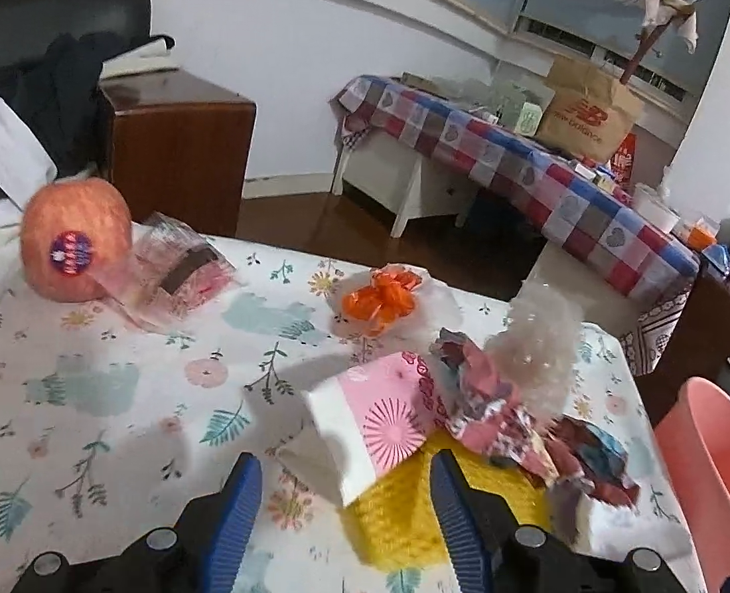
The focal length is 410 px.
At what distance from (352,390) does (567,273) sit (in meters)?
1.093

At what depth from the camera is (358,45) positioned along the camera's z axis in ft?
4.334

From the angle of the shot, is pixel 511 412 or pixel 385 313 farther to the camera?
pixel 385 313

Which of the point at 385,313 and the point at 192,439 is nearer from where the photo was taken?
the point at 192,439

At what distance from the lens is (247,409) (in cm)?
19.5

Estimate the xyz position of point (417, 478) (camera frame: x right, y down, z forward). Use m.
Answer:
(0.024, 0.081, 0.169)

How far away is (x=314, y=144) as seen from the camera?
151.4cm

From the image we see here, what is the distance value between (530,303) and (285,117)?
1.382 m

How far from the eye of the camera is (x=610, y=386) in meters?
0.304

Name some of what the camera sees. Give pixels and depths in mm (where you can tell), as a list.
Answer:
- clear plastic bag [545,339]
- floral tablecloth [87,437]: 152 mm

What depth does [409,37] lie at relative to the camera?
1.422m

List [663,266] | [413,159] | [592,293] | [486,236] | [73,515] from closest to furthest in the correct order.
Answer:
[73,515]
[663,266]
[592,293]
[413,159]
[486,236]

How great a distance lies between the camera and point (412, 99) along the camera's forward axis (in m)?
1.277

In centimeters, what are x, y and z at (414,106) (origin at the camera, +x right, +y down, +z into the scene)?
(16.8, -64.7, 127.5)

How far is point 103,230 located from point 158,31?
106.9 cm

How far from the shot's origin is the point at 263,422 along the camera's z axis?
192 mm

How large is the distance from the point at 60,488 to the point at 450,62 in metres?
1.982

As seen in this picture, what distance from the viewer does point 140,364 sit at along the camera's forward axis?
196 millimetres
